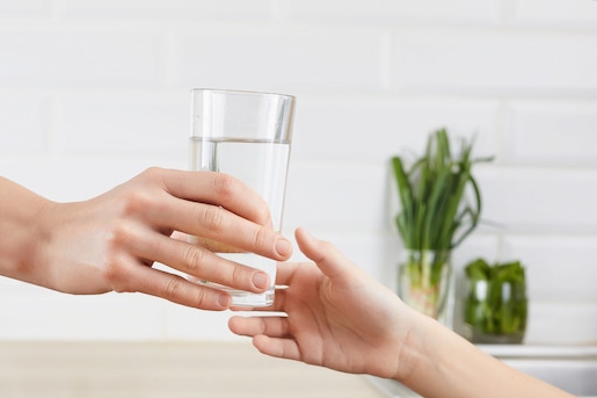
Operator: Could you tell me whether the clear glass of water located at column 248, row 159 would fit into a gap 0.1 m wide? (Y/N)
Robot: Y
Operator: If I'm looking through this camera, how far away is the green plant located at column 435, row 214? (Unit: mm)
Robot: 1564 mm or so.
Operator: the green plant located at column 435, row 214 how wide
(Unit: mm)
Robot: Close to 82 mm.
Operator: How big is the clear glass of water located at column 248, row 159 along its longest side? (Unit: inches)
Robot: around 5.3 in
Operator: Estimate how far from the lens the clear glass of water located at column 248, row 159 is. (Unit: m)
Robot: 0.910 m or so.
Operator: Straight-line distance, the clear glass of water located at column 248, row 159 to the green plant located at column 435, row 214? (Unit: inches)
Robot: approx 27.1 in
